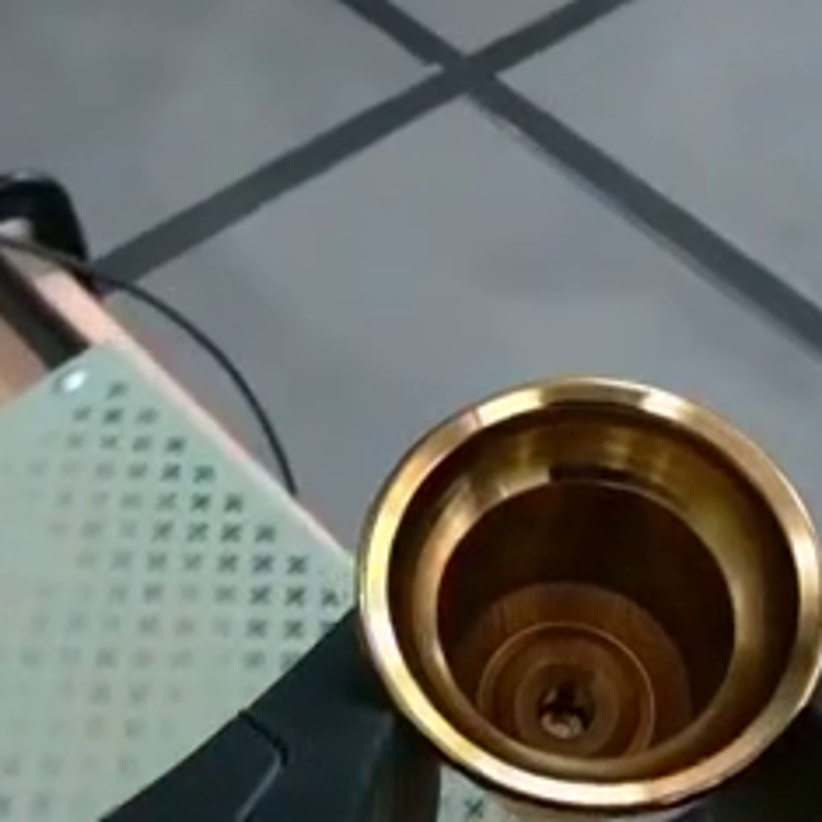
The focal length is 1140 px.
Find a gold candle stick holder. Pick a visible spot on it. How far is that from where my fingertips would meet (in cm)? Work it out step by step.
Where the fingertips would meet: pixel (590, 634), depth ~ 10.9 cm
Gold candle stick holder: pixel (596, 596), depth ~ 10.4 cm
Ahead = object depth - fingertip depth = 10.4 - 10.9 = -0.5 cm
Right of the fingertips ~ 0.0 cm
Down from the fingertips ~ -0.4 cm
Distance = sqrt(ahead**2 + right**2 + down**2) = sqrt((-0.5)**2 + 0.0**2 + (-0.4)**2) = 0.6 cm
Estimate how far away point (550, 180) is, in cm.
190.8
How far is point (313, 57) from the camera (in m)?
2.036
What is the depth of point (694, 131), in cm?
201.1
